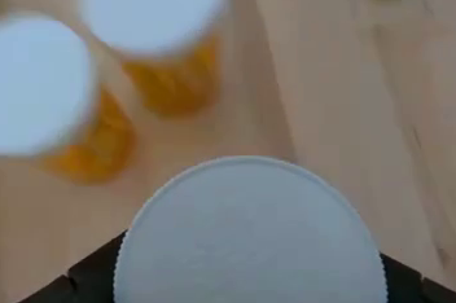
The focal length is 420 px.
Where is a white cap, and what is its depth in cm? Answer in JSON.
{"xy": [250, 286], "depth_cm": 7.3}
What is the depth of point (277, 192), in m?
0.077
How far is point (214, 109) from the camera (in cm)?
20.6
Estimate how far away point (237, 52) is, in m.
0.209
